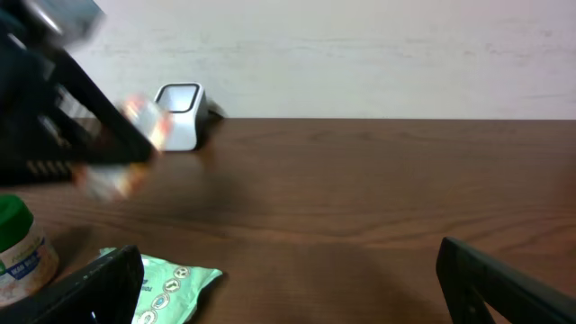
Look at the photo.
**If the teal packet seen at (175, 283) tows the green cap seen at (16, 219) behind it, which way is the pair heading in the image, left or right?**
right

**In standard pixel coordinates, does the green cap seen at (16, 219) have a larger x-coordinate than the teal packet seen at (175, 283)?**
no

